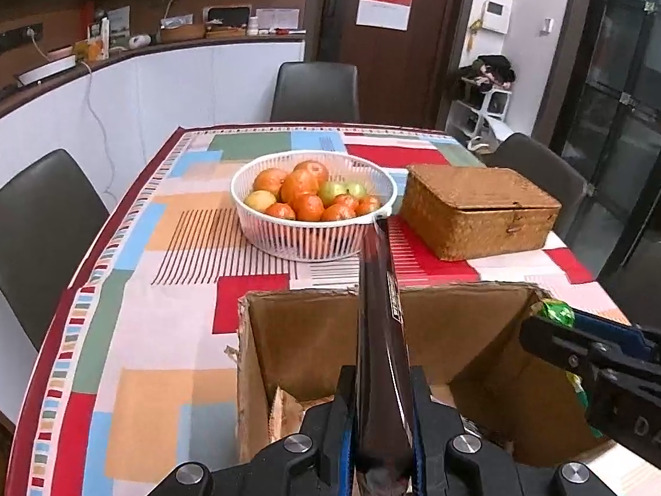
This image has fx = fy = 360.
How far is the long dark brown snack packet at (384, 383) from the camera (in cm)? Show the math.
Actual span ≈ 1.4 cm
Edges: (357, 383), (410, 383)
Span in the image = 410 − 357 = 53 px
Distance from the camera = focal length × actual span ÷ span in the image = 360 × 1.4 ÷ 53 = 9.5 cm
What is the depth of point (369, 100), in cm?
216.6
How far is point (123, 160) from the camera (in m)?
1.284
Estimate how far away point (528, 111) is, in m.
1.746
